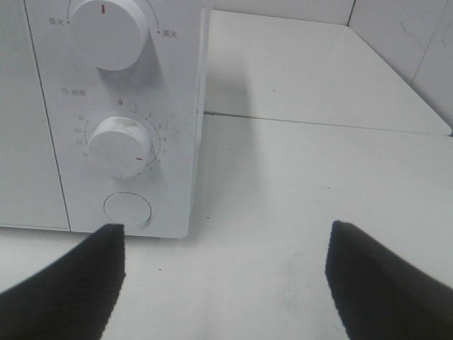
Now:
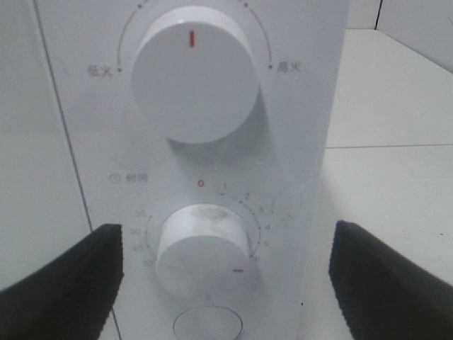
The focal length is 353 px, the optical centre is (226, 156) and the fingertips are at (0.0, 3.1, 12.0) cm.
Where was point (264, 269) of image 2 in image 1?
[164, 170]
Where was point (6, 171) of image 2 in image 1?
out of view
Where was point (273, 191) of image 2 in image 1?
[167, 114]
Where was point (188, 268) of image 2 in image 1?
[107, 152]
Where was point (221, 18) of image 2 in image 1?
out of view
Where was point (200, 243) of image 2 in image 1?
[114, 136]
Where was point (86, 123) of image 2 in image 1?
[47, 53]
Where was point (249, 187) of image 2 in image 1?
[151, 109]
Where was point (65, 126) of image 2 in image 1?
[35, 53]
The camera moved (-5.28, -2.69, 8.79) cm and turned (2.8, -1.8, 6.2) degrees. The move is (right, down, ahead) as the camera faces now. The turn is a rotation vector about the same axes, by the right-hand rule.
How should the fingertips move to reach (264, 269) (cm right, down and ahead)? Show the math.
In image 1: (164, 170)
Lens distortion: small
Corrected for the turn = (164, 170) rotated by (-2.8, 1.8, -6.2) degrees = (178, 193)
Disparity in x = 178 - 264 = -86 px
Pixels from centre = 178 - 226 = -48 px
Depth = (focal length × move right - pixels from centre × move ahead) / disparity = (353 × (-5.28) - (-48) × 8.79) / (-86) = (-1863.84 - (-421.92)) / (-86) = -1441.92 / (-86) = 16.8 cm
Right of the camera = (x - centre x) × depth / focal length = (264 - 226) × 16.8 / 353 = 1.8 cm
Down from the camera = (y - centre y) × depth / focal length = (269 - 156) × 16.8 / 353 = 5.4 cm
Offset = (right, down, depth) - fingertips = (1.8, 5.4, 16.8) - (0.0, 3.1, 12.0) = (1.8, 2.3, 4.8) cm
Between the fingers? no
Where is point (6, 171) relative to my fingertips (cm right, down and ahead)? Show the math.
In image 1: out of view, so can't triangulate
Estimated depth ≈ 13.5 cm
Right of the camera = (x - centre x) × depth / focal length = (6 - 226) × 13.5 / 353 = -8.4 cm
Down from the camera = (y - centre y) × depth / focal length = (171 - 156) × 13.5 / 353 = 0.6 cm
Offset = (right, down, depth) - fingertips = (-8.4, 0.6, 13.5) - (0.0, 3.1, 12.0) = (-8.4, -2.5, 1.5) cm
Between the fingers? no
